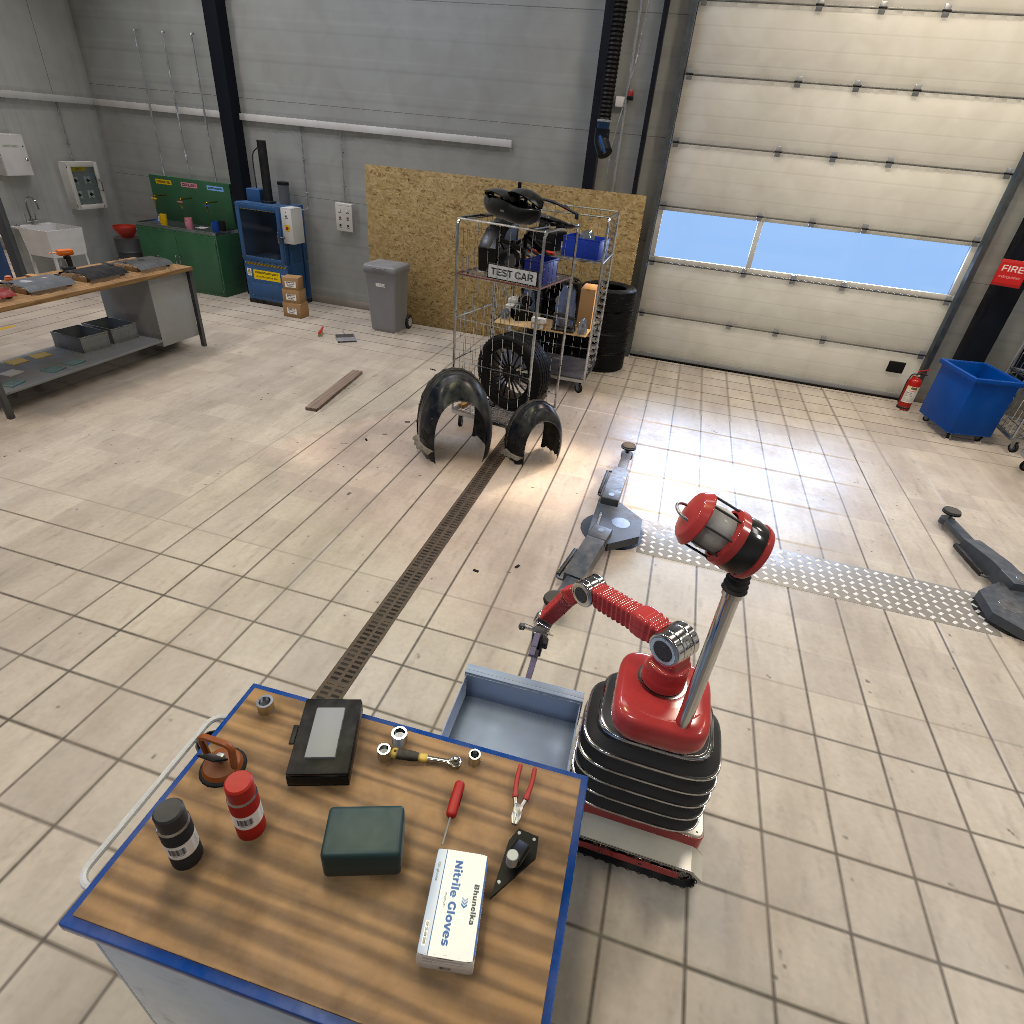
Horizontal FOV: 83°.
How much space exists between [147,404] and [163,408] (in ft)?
0.621

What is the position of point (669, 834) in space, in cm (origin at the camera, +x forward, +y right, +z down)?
(225.7, 61.7, 126.3)

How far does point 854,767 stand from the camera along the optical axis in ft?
9.155

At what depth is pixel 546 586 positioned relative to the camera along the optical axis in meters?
3.732

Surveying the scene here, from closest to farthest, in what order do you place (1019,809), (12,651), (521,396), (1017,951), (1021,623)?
(1017,951)
(1019,809)
(12,651)
(1021,623)
(521,396)

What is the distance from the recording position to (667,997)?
1.970 meters

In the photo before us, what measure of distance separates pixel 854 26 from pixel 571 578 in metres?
6.454

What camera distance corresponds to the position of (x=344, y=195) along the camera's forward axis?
8063 millimetres

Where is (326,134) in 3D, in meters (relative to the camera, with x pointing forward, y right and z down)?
(7.753, -2.495, -5.078)

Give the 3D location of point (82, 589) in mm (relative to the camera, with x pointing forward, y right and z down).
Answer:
(3364, -2507, 452)

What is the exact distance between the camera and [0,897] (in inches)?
80.84

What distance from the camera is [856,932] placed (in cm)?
218.7

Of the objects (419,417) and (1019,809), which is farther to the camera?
(419,417)

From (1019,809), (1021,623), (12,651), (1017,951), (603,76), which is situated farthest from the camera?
(603,76)

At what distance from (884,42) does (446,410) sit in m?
5.728

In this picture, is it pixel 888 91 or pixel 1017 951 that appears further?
pixel 888 91

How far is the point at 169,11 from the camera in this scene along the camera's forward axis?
24.698ft

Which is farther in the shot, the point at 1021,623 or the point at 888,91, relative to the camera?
the point at 888,91

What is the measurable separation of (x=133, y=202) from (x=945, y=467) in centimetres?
1168.2

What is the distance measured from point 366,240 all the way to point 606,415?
476.2 centimetres

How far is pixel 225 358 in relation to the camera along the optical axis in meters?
6.664

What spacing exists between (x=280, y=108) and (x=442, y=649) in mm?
8148

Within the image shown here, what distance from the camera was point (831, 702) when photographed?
3118 mm
